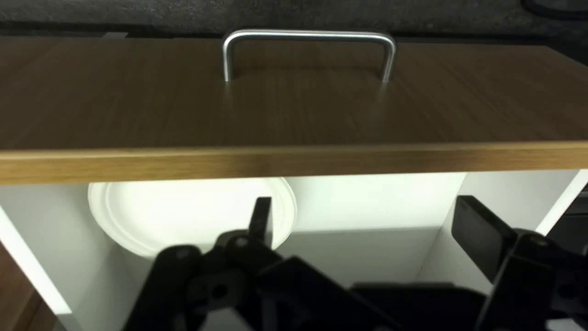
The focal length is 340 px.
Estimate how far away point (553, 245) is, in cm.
11.4
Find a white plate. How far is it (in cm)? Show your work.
Location: (184, 211)
Opposite edges: (96, 221), (294, 215)
Size in pixels = sqrt((294 - 96)^2 + (221 - 215)^2) = 198 px
Real size: about 18.0 cm
Depth = focal length * real size / size in pixels = 340 * 18.0 / 198 = 30.9 cm
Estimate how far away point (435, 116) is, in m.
0.19
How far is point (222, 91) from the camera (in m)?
0.20
